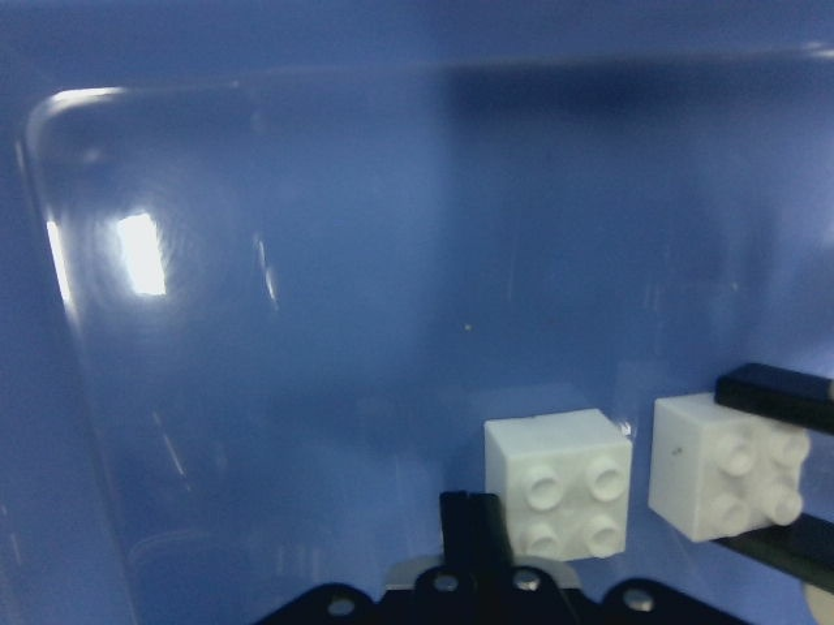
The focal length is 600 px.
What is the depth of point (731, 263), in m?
0.159
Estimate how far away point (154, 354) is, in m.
0.141
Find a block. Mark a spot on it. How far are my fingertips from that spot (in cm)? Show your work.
Where the fingertips would meet: pixel (467, 530), depth ≈ 16.0 cm
Block: pixel (557, 468), depth ≈ 14.4 cm
Forward = object depth − fingertip depth = 14.4 − 16.0 = -1.6 cm
Right of the fingertips ≈ 2.0 cm
Down from the fingertips ≈ -2.1 cm
Distance = √(forward² + right² + down²) = √((-1.6)² + 2.0² + (-2.1)²) = 3.3 cm
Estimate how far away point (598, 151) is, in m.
0.145
